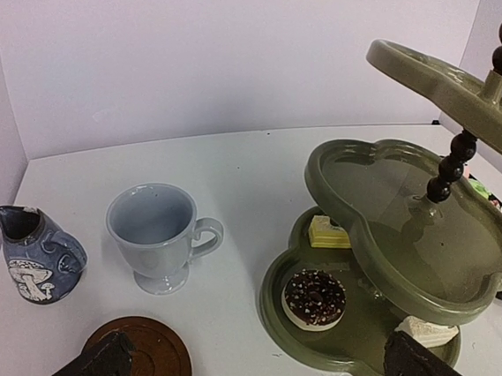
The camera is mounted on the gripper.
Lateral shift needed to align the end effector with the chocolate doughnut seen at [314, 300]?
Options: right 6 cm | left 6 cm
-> right 6 cm
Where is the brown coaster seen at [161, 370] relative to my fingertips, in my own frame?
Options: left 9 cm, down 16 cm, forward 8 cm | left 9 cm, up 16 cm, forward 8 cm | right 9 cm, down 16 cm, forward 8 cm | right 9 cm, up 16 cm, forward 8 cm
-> left 9 cm, down 16 cm, forward 8 cm
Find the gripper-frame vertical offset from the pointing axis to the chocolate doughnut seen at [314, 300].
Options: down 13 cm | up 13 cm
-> down 13 cm
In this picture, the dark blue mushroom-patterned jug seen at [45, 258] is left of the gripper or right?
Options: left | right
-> left
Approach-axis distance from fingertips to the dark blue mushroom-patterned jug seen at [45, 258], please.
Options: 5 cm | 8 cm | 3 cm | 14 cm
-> 14 cm
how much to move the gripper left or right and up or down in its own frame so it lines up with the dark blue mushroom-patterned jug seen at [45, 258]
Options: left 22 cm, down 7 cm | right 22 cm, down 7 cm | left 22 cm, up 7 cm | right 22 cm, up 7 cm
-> left 22 cm, down 7 cm
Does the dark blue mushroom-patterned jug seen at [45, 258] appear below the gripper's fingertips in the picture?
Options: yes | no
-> no
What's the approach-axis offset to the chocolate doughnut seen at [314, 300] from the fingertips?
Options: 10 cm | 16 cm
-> 16 cm
